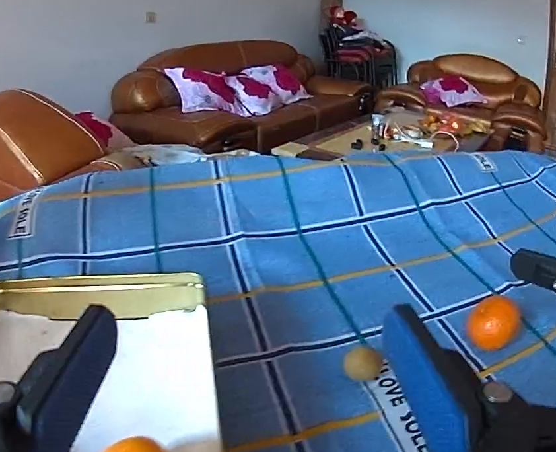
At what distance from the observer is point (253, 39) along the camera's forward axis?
136.39 inches

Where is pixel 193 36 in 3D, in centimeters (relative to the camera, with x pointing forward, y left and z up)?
(292.9, 66.4, 151.1)

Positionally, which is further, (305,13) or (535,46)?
(305,13)

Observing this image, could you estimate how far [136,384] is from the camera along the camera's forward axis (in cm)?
26.1

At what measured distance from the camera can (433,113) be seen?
9.466 ft

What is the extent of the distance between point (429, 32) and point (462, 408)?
14.750ft

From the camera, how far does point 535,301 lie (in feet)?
1.119

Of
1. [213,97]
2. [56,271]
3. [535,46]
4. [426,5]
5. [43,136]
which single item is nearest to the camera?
[56,271]

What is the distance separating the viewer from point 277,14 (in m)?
3.628

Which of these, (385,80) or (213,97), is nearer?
(213,97)

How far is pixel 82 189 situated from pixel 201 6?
9.955 ft

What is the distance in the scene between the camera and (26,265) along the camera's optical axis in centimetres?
36.6

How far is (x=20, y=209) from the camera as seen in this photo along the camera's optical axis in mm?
398

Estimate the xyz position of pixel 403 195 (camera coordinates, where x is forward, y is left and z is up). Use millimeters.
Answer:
(485, -157, 36)

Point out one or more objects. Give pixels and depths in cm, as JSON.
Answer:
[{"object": "gold tin", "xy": [102, 287], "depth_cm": 30.1}, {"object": "small tan fruit", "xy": [362, 361], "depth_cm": 27.1}]

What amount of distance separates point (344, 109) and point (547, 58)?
91.74 inches

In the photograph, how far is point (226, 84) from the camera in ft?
8.385

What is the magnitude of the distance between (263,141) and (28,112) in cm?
151.8
